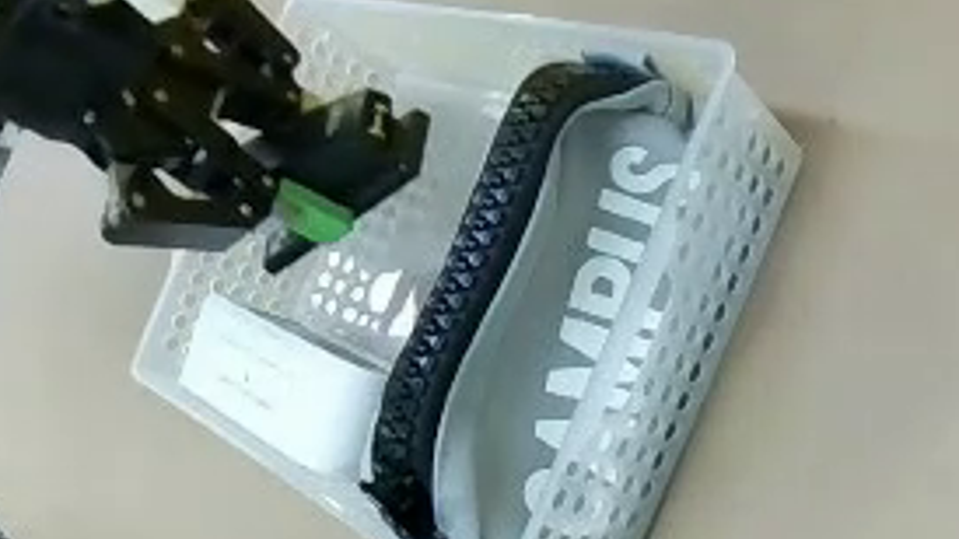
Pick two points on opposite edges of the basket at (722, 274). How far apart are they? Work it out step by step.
Physical size: about 21.4 cm
Edges: (357, 526), (568, 23)
Apparent size = sqrt((568 - 357)^2 + (526 - 23)^2) = 545 px
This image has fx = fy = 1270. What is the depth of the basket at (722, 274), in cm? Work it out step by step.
Distance from the camera = focal length * physical size / apparent size = 1270 * 21.4 / 545 = 49.9 cm
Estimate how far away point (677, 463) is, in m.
0.477
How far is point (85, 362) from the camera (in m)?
0.809
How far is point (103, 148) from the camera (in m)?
0.476
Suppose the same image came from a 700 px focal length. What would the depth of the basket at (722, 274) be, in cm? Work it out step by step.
Distance from the camera = focal length * physical size / apparent size = 700 * 21.4 / 545 = 27.5 cm
